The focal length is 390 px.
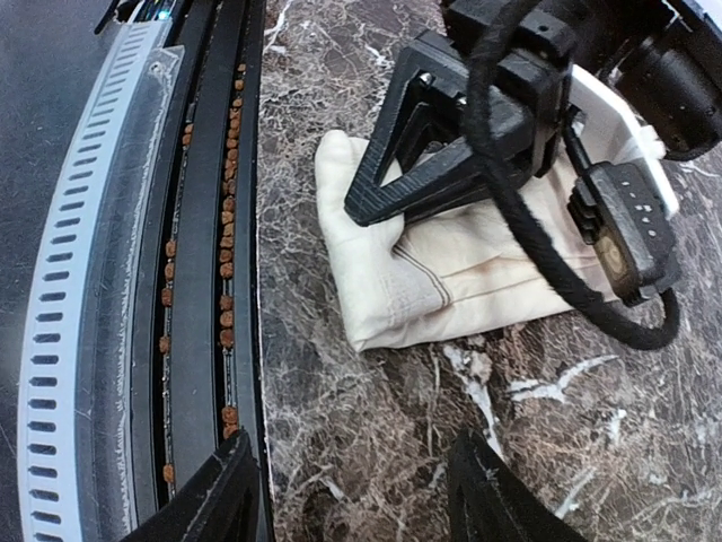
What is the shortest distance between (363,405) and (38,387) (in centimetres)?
15.5

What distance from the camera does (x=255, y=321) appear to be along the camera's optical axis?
165mm

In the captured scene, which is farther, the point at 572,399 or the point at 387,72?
the point at 387,72

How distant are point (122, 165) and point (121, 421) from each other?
13.9cm

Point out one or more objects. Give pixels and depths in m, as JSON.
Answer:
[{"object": "underwear", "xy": [451, 282], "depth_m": 0.164}]

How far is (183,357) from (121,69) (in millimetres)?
223

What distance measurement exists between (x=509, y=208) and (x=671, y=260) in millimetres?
78

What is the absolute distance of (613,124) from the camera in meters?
0.120

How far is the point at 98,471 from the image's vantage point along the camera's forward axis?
0.126 m

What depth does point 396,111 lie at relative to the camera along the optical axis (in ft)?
0.484

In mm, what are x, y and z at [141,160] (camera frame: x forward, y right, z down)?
(192, -119, -62)

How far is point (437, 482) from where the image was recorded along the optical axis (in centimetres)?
14.2

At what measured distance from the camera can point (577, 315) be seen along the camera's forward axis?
0.583ft

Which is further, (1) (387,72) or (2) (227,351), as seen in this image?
(1) (387,72)

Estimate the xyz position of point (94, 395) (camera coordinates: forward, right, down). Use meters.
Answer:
(0.140, -0.114, 0.055)

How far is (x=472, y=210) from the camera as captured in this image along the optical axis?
0.179 m

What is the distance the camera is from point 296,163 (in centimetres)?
20.2

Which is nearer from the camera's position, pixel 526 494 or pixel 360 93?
pixel 526 494
